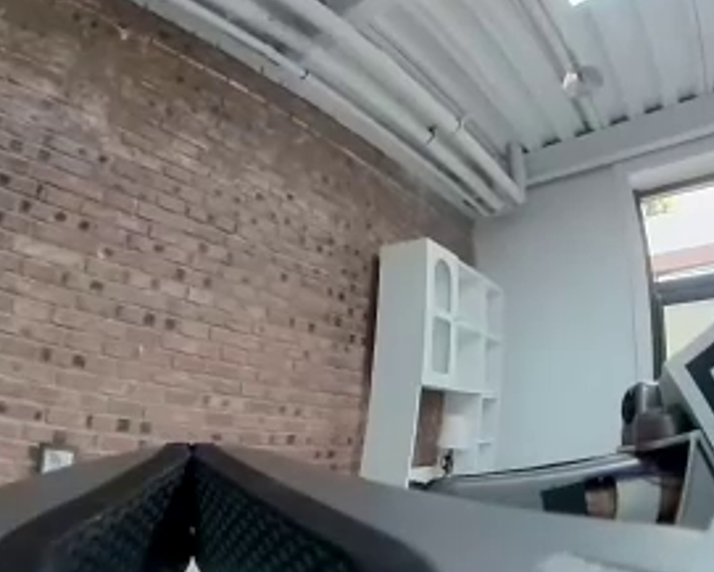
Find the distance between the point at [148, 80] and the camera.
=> Its depth is about 118.3cm.
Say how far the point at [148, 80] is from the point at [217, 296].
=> 83.5cm or so.
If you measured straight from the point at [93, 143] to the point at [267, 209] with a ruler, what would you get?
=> 72.9cm or so.
